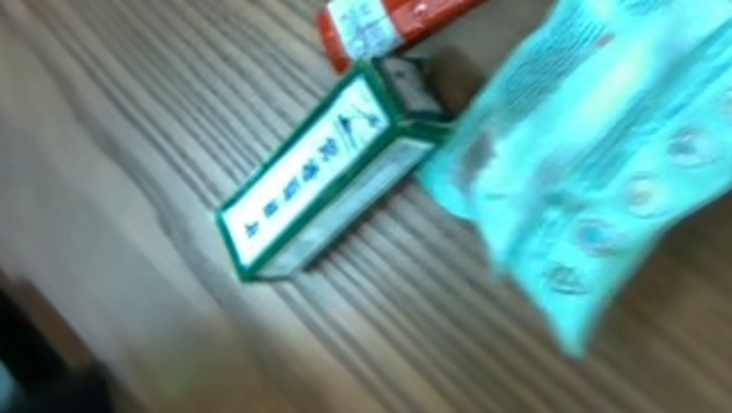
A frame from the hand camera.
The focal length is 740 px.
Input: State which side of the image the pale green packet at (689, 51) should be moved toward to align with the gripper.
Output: left
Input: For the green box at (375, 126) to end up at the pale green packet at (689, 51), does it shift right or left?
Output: right
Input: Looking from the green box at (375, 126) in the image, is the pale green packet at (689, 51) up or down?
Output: up
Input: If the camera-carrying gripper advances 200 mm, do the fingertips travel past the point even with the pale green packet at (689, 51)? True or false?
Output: true
